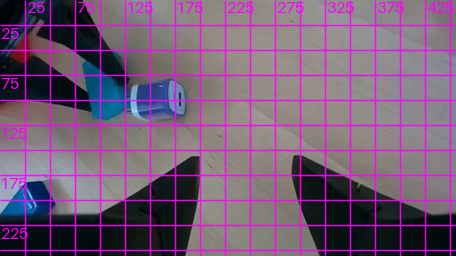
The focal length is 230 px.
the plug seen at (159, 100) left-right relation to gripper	Left.
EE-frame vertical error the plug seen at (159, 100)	12 mm up.
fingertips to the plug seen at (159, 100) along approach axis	79 mm.
